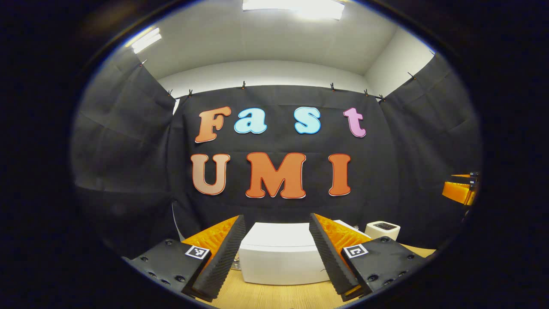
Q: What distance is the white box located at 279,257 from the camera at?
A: 28.7 cm
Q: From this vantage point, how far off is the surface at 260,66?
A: 186.6 cm
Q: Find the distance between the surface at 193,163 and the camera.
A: 83.0 cm
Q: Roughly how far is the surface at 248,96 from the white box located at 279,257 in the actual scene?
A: 116.8 cm
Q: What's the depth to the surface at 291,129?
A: 88.3 cm
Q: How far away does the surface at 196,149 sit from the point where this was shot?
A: 86.2 cm
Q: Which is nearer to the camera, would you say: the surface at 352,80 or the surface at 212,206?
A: the surface at 212,206
